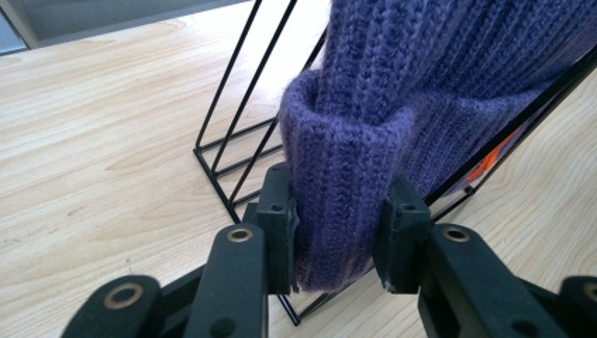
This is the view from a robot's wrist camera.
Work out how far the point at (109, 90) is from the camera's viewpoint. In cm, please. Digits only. 29.2
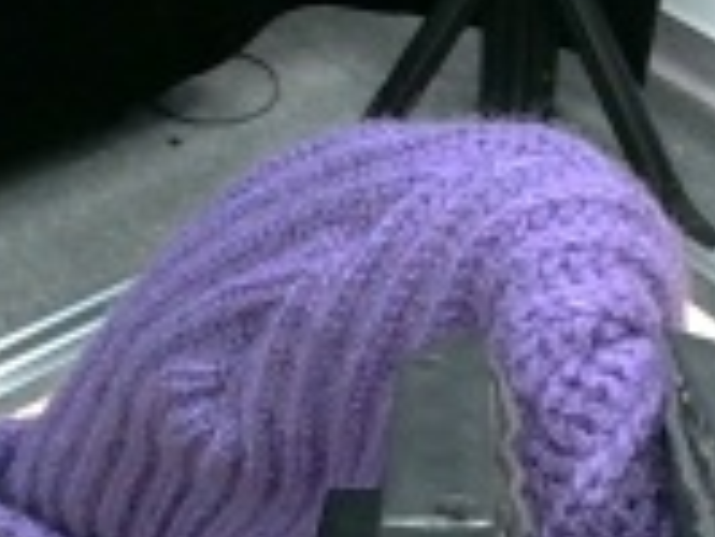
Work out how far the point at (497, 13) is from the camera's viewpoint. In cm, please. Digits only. 154.7
